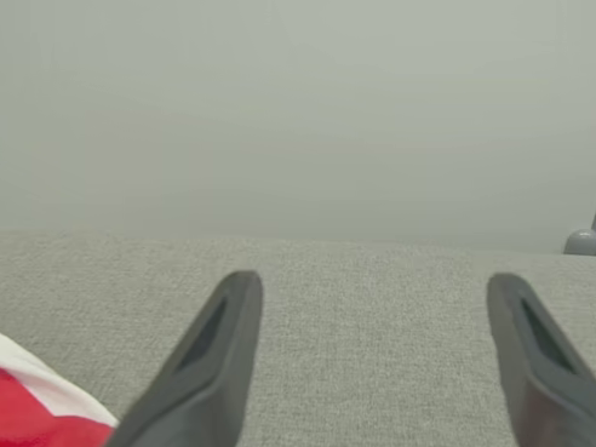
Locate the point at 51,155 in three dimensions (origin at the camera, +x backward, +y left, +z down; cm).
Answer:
(-74.2, 28.5, -7.8)

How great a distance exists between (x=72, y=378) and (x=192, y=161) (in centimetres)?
44.6

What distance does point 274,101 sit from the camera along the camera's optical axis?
668 mm

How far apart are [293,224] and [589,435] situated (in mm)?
670

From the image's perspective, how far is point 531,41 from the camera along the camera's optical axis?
59.3cm

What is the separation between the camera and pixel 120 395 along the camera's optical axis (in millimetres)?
284

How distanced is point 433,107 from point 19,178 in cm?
49.8

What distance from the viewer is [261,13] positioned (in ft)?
2.06

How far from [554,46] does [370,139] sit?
0.22 meters

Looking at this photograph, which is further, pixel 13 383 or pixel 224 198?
pixel 224 198

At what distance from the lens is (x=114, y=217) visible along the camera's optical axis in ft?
2.53

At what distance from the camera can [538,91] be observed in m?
0.62

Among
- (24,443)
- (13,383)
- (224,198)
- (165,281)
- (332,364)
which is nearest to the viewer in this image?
(24,443)

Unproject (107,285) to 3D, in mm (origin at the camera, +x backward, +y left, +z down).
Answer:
(-376, 114, 38)

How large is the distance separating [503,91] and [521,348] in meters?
0.60

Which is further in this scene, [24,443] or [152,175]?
[152,175]

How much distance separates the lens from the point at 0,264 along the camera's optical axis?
41.1 centimetres

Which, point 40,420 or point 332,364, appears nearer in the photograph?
point 40,420

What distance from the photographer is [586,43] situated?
0.58 m

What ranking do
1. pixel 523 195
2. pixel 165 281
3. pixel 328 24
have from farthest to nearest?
pixel 523 195 → pixel 328 24 → pixel 165 281

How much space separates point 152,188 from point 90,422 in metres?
0.54

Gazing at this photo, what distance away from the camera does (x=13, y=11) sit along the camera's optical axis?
0.67 m

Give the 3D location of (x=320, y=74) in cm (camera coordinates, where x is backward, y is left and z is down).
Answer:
(-64.5, -2.5, -15.9)
